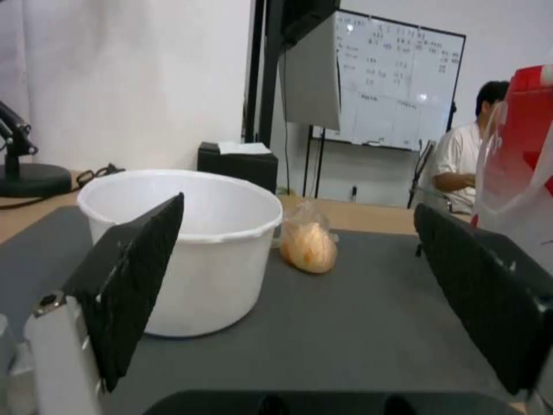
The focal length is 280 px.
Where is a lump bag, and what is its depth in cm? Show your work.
Location: (309, 245)
Opposite edges: (286, 259), (327, 226)
Size in the image = sqrt((327 - 286)**2 + (259 - 226)**2) = 53 px
Real size ~ 8.1 cm
Distance from the camera = focal length * real size / size in the image = 280 * 8.1 / 53 = 42.8 cm
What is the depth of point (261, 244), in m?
0.294
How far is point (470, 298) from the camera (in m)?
0.092
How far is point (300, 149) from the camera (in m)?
3.051
